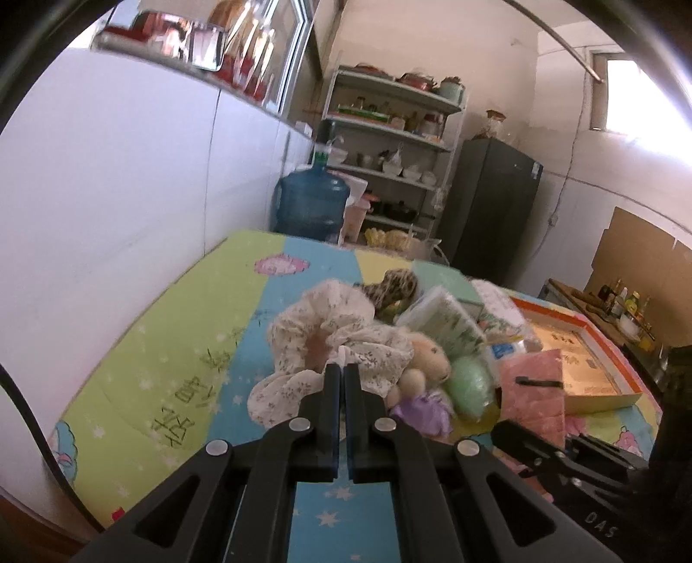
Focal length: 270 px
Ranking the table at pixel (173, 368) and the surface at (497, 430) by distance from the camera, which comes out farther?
table at pixel (173, 368)
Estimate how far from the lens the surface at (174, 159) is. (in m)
0.231
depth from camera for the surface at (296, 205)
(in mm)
899
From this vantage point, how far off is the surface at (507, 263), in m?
1.889
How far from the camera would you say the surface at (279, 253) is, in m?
0.411
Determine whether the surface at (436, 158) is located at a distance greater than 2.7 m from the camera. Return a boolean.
false
